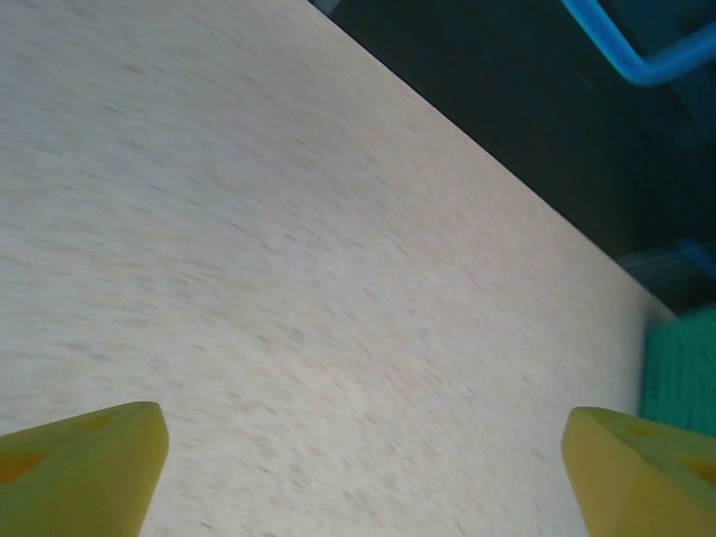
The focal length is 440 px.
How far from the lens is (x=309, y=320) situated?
0.298 m

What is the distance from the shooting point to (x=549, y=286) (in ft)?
1.587

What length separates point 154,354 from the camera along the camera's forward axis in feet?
0.779

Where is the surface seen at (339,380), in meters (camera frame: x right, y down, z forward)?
(-0.013, 0.078, 0.301)

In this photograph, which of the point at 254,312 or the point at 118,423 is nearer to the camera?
the point at 118,423

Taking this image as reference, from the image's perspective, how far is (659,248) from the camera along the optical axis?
0.548m

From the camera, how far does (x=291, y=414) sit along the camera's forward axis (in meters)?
0.275

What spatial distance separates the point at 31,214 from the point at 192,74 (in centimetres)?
13.6

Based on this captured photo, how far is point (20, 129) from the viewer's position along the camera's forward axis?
0.735 feet

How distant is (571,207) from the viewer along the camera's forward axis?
51.6 cm

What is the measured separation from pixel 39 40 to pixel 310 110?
17.2 centimetres

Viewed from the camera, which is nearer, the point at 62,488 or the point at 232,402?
the point at 62,488

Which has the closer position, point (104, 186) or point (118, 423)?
point (118, 423)

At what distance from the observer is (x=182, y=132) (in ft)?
0.904

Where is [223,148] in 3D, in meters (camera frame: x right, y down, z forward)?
(-0.090, -0.080, 0.289)

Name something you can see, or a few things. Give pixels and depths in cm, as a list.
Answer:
- table (280,224): 30.2 cm

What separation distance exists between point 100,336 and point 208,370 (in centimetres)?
6.0

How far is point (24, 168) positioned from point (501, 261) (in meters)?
0.389
